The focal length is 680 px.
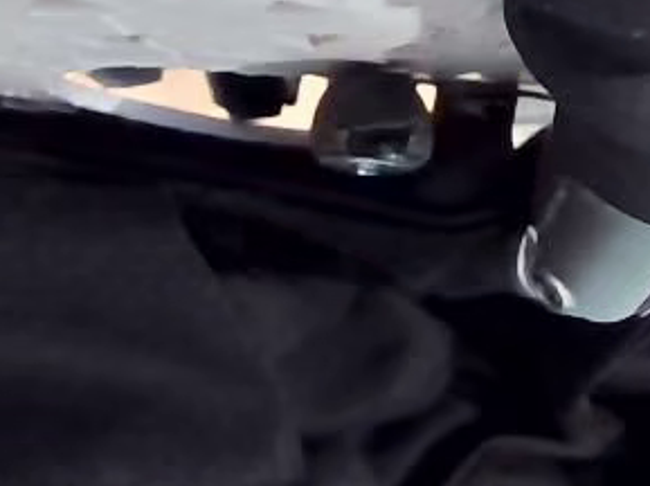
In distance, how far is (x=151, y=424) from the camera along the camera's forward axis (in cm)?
11.5

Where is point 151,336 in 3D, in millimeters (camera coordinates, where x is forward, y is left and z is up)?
(117, 29, -16)

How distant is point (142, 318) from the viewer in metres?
0.12

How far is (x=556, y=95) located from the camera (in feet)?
0.23

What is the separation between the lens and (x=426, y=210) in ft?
0.39

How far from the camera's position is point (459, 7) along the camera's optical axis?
0.08 m

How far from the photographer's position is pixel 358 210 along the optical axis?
0.12m

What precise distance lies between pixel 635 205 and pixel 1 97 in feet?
0.35

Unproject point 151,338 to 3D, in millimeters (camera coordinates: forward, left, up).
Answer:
(117, 29, -16)

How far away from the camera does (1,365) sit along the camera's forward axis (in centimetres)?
11.1

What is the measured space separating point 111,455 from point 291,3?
0.258ft

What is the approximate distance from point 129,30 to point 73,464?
69mm

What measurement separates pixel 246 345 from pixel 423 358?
3.7cm

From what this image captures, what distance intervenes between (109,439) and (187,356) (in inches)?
0.68

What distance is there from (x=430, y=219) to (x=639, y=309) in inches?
1.39

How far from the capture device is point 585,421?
0.477ft

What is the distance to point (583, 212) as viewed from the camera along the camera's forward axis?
83 millimetres

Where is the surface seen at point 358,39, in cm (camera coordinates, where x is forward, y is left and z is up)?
(8.4, -0.4, 2.6)
